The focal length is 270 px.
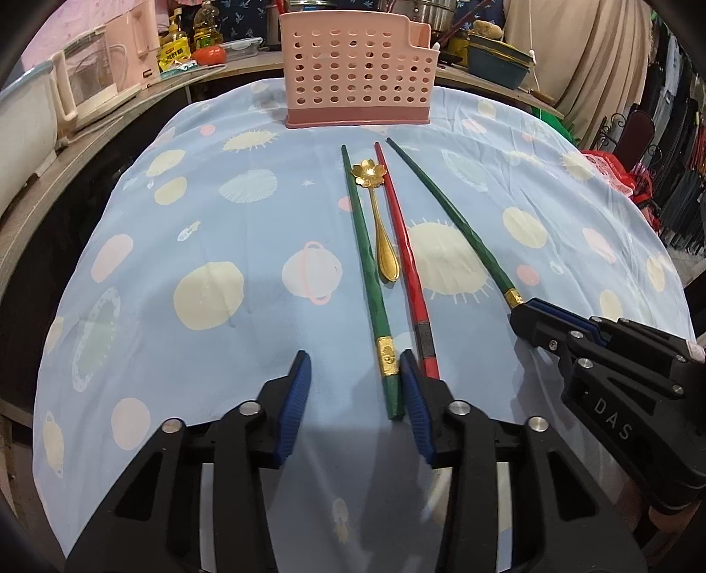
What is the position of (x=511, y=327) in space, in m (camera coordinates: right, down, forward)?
(0.093, 0.024, 0.139)

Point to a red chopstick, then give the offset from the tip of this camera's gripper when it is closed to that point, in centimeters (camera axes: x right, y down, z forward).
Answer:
[406, 259], offset (3.2, -5.1, 2.9)

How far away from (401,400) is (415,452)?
2.6 cm

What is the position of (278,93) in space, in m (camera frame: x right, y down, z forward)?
(-0.113, -0.289, 0.320)

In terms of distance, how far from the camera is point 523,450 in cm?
5.9

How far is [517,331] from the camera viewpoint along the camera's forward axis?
0.443ft

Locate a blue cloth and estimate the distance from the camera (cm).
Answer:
(199,220), 17.5 cm

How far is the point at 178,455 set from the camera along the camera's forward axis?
51 mm

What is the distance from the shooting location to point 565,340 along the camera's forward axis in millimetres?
99

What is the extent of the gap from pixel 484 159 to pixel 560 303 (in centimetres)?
18.0

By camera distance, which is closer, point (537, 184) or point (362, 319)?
point (362, 319)

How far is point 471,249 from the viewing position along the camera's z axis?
6.80 inches

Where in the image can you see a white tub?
[22, 127]

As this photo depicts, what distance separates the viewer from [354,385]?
4.72 inches

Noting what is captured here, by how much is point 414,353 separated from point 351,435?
0.050 meters

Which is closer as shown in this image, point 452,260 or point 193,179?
point 452,260

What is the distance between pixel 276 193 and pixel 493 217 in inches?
6.85

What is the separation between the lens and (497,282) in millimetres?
157

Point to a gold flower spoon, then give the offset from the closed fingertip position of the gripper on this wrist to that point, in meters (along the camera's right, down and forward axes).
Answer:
(379, 220), offset (0.018, -0.080, 0.052)

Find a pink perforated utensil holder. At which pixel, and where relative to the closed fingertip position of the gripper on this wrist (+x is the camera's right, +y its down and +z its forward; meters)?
[359,70], offset (0.007, -0.272, 0.099)

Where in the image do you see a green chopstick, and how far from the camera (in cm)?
[368, 282], 15.2 cm

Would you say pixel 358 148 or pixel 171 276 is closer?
pixel 171 276

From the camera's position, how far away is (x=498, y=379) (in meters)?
0.121
